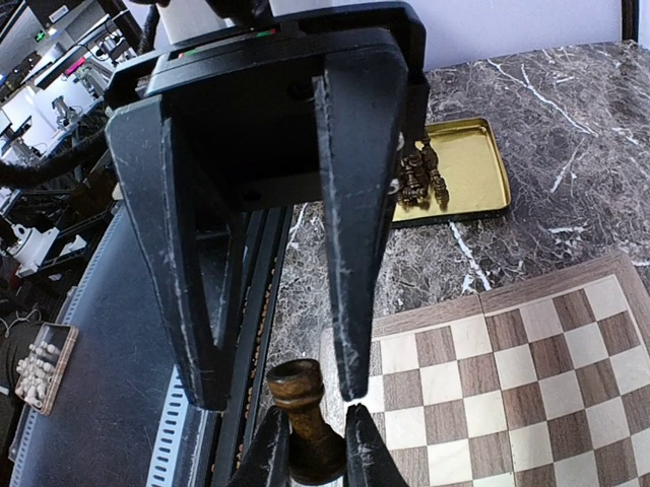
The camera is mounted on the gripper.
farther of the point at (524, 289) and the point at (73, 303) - The point at (73, 303)
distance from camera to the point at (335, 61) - 7.1 centimeters
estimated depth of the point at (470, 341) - 24.4 centimeters
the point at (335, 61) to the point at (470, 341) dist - 23.8 centimeters
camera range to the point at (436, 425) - 21.6 centimeters
